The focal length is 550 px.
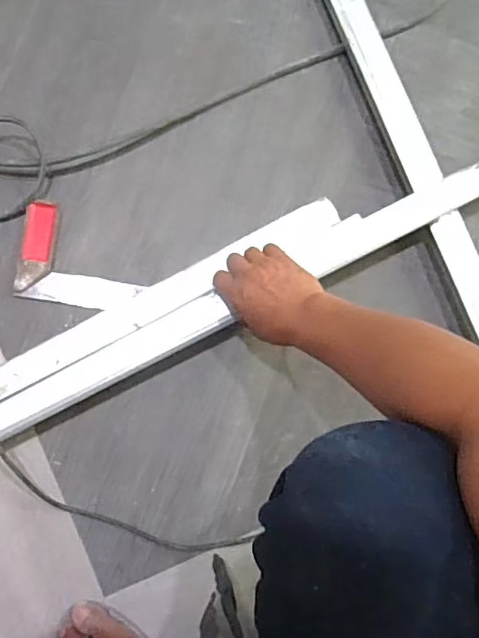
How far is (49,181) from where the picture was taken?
69.8 centimetres

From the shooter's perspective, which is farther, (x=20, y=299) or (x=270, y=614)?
(x=20, y=299)

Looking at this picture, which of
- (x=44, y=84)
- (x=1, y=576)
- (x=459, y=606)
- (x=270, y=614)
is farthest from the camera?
(x=44, y=84)

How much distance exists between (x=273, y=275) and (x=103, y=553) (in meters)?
0.39

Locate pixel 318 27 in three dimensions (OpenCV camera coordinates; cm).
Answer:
(9.8, -38.2, 78.2)

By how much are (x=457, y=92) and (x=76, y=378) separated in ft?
2.07

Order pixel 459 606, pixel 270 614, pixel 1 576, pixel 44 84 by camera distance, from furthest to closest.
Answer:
1. pixel 44 84
2. pixel 1 576
3. pixel 270 614
4. pixel 459 606

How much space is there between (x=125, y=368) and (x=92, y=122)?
1.088 ft

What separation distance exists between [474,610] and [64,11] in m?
0.81

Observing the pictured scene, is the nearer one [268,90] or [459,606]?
[459,606]

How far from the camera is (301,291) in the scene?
22.62 inches

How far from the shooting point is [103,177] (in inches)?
28.01

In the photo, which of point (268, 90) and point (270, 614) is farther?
point (268, 90)

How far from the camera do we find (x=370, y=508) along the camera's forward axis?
13.54 inches

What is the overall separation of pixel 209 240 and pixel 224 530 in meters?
0.36

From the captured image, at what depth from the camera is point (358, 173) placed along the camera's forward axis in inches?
29.35

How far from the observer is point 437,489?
0.34 metres

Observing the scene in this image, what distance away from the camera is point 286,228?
708 mm

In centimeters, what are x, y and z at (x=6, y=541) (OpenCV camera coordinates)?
(-28.6, 27.2, 61.5)

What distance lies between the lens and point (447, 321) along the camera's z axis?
73.0 cm

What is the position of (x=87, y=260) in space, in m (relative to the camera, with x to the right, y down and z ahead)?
(-0.197, -0.072, 0.687)

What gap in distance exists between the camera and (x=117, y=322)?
2.159ft

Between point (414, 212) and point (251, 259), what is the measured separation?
0.23 meters
